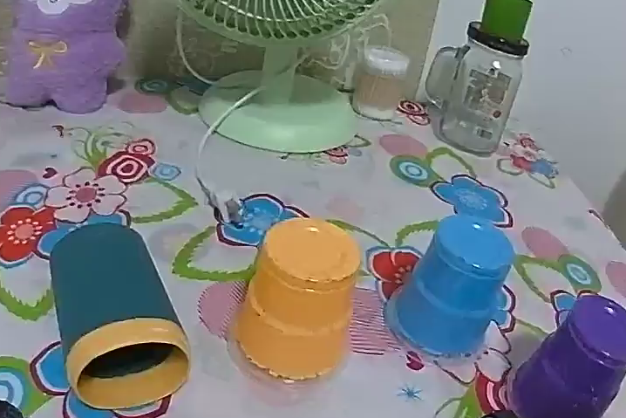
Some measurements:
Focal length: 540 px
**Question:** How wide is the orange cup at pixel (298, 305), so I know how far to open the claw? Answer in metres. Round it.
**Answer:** ~0.06 metres

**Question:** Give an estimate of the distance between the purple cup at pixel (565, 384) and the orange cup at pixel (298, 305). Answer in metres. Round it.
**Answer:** ~0.17 metres

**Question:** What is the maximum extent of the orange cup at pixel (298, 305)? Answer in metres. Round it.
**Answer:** ~0.09 metres

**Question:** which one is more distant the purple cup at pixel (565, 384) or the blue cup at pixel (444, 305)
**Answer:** the blue cup

